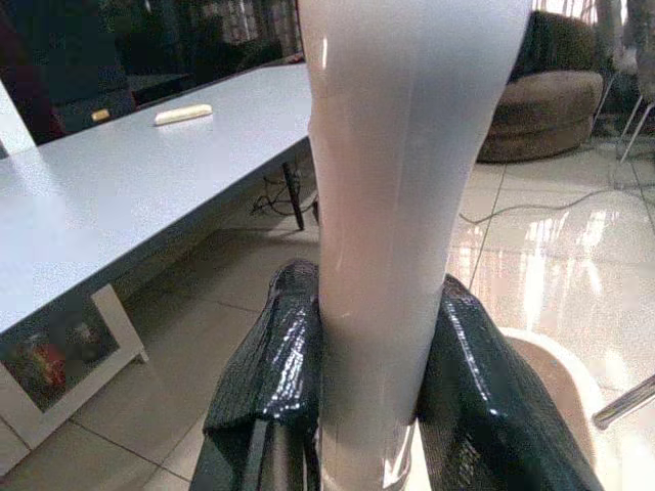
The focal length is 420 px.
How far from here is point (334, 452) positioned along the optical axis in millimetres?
85

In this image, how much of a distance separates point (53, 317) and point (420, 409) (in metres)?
0.364

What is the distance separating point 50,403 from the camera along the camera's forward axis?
0.973 metres

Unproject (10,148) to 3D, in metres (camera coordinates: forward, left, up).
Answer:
(0.869, 0.673, 0.206)

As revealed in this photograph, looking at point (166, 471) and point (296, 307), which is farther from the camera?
point (166, 471)

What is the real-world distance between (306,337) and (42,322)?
1.182ft

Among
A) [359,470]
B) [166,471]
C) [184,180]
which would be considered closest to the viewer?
[359,470]

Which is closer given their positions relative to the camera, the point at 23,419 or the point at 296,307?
the point at 296,307

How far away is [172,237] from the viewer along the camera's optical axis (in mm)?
440

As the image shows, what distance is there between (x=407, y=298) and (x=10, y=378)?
1.125m

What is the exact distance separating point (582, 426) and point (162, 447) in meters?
0.870

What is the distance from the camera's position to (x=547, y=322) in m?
1.058

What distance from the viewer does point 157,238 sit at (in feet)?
1.390

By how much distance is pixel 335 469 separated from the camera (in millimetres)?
89

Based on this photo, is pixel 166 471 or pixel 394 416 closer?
pixel 394 416

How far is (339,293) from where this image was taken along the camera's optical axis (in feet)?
0.214

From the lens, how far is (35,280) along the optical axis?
37.5cm

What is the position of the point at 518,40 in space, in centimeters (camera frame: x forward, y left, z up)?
(6.1, -2.8, 3.1)

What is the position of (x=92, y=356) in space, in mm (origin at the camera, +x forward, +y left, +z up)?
(1056, 608, -280)

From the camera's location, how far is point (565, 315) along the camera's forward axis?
1067 millimetres

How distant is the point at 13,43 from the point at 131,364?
0.839 meters

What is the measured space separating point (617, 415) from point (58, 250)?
576 millimetres

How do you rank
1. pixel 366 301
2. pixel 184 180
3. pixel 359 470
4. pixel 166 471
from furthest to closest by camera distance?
pixel 166 471
pixel 184 180
pixel 359 470
pixel 366 301
